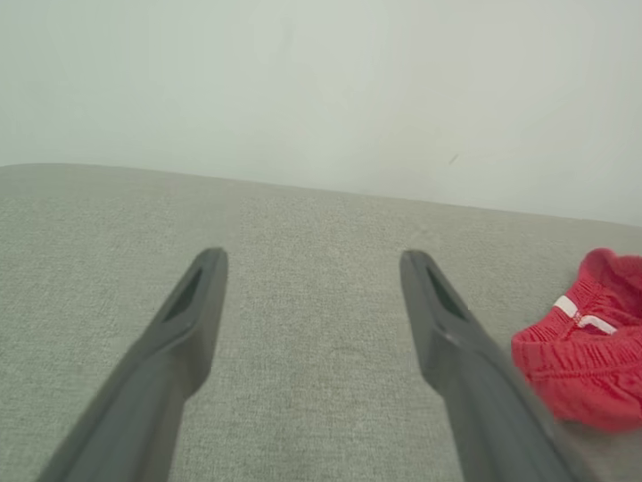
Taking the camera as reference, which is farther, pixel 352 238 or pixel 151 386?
pixel 352 238

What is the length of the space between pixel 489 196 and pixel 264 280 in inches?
19.84

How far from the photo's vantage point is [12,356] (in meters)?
0.215

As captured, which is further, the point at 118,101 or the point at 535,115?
the point at 535,115

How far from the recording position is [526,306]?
312 mm

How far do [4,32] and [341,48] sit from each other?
433 mm

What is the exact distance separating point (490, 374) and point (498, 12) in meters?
0.610

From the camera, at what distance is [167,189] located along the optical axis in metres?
0.401

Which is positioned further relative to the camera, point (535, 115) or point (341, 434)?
point (535, 115)

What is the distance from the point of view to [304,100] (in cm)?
59.2

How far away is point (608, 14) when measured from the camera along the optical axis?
56.8 centimetres

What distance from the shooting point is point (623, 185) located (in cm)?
69.2

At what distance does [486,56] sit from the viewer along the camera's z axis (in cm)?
58.2

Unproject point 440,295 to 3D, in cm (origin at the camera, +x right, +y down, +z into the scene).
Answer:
(2.5, 1.1, 9.2)

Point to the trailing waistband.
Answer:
(582, 330)

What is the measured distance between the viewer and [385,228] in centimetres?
38.6

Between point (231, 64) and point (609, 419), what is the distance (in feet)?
1.769

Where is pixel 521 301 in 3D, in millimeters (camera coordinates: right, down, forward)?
(145, 43, 317)
